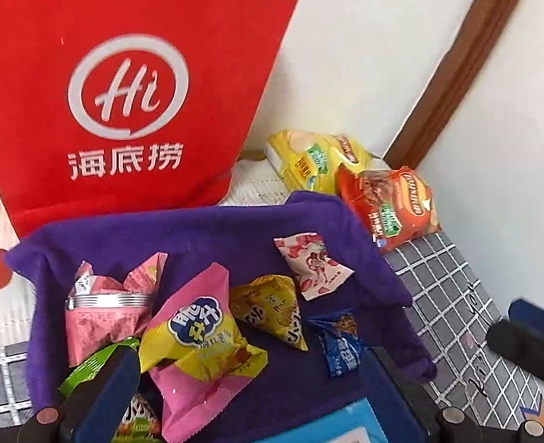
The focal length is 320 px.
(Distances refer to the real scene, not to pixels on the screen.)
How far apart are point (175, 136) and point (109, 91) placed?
0.070m

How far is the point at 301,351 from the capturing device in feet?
0.872

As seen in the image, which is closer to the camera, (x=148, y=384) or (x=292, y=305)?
(x=148, y=384)

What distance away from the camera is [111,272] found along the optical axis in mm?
249

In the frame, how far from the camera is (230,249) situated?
0.310m

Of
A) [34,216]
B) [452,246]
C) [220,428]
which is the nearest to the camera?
[220,428]

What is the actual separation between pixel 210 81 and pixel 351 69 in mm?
311

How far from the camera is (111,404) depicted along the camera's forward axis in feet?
0.235

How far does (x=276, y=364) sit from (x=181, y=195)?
7.04 inches

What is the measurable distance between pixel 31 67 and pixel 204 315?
0.642ft

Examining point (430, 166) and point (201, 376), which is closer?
point (201, 376)

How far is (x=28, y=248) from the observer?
0.203 meters

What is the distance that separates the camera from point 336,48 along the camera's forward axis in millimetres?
397

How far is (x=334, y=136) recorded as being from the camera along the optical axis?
0.451 metres

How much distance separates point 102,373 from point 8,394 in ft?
0.598

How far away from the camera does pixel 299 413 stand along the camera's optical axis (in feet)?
0.735

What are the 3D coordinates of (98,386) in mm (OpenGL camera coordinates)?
(-49, -46, -71)

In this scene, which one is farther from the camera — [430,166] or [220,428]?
[430,166]

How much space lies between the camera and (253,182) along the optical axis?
1.351 feet

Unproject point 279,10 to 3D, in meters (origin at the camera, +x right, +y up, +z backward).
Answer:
(0.008, 0.153, -0.192)

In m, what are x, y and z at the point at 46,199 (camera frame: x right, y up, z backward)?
(-0.188, 0.025, -0.218)

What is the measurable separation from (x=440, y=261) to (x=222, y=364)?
1.294ft

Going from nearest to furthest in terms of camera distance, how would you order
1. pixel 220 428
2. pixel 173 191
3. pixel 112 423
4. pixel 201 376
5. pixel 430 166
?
pixel 112 423
pixel 201 376
pixel 220 428
pixel 173 191
pixel 430 166
